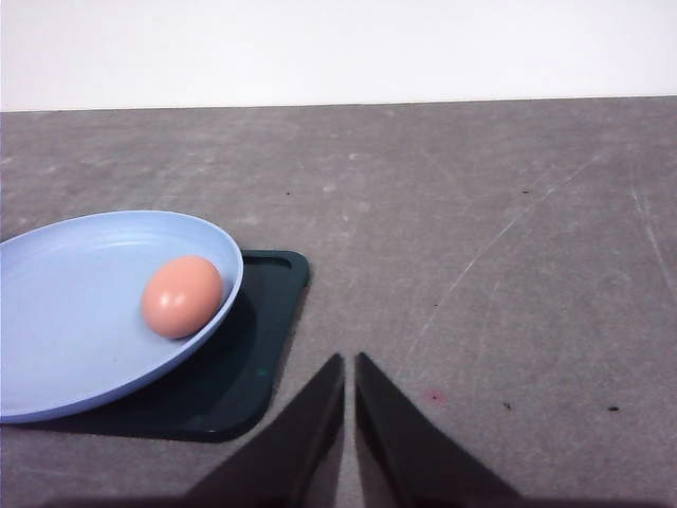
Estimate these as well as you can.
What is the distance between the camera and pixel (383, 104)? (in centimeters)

70.3cm.

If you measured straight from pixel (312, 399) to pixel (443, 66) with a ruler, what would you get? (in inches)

25.6in.

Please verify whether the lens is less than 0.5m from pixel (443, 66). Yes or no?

No.

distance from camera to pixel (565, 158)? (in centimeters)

50.8cm.

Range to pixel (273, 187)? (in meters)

0.485m.

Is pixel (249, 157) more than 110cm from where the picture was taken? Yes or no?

No.

